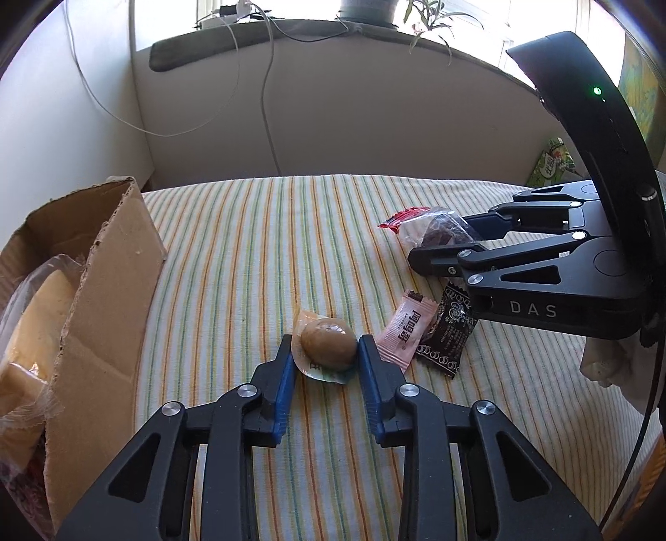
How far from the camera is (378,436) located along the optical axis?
0.209 feet

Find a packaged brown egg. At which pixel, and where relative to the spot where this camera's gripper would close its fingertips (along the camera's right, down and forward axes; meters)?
(329, 343), offset (0.001, -0.006, -0.022)

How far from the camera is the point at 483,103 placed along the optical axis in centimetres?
45.6

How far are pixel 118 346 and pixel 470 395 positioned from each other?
0.594ft

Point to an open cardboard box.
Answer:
[104, 300]

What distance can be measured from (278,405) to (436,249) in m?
0.11

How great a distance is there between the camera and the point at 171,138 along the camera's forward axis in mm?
434

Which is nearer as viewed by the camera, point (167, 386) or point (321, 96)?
point (167, 386)

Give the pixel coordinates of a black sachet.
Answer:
(448, 337)

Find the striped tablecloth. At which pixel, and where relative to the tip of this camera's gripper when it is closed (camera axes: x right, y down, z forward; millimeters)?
[258,250], offset (-45, -52, 33)

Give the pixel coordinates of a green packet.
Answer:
(552, 160)

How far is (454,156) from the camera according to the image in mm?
579

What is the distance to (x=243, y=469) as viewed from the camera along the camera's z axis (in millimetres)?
45

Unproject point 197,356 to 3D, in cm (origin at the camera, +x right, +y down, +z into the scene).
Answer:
(-6.8, 4.1, 11.7)

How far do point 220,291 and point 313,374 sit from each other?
0.244 feet

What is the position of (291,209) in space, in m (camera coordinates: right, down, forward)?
(-0.028, -0.052, 0.191)

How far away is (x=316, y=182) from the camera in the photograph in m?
0.22

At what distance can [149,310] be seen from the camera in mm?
129

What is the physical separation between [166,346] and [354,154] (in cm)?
55.4

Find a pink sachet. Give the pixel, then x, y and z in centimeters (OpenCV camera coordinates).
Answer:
(408, 329), at (4.4, 2.9, 13.3)

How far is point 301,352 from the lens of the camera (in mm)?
110

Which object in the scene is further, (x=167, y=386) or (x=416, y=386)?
(x=167, y=386)

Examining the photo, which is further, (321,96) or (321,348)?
(321,96)
